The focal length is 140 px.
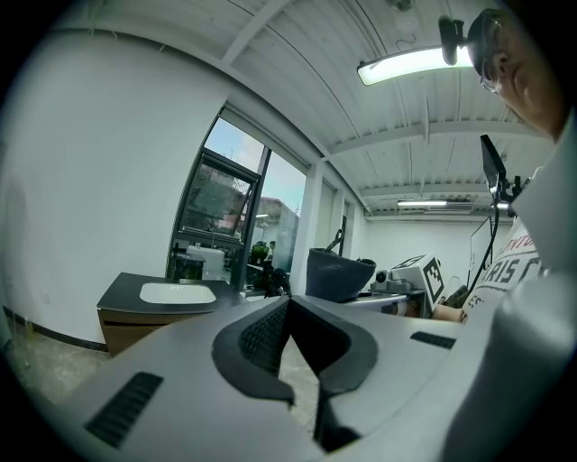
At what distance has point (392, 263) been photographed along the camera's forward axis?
10.594 ft

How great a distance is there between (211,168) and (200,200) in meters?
0.384

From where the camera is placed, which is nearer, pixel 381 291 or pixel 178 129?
pixel 381 291

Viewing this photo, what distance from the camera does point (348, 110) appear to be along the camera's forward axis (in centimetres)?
137.0

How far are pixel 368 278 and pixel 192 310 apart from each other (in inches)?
32.41

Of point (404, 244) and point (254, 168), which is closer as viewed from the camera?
point (254, 168)

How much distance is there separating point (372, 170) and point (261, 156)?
2.273 m

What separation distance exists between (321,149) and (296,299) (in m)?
2.375

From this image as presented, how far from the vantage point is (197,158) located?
112.9cm

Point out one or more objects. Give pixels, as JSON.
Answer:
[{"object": "marker cube", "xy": [422, 270]}]

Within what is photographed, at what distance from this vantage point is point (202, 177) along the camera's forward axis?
1.255m

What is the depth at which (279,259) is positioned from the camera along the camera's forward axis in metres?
2.121

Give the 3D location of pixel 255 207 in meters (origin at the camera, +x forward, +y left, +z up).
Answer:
(1.630, 0.402, 0.274)

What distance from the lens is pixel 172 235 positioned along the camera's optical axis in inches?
39.44

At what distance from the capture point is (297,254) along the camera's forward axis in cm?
209.2

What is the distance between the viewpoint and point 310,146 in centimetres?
198.1

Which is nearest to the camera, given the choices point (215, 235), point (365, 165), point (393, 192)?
point (215, 235)

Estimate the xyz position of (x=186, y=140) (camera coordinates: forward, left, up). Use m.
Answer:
(0.847, 0.842, 0.736)
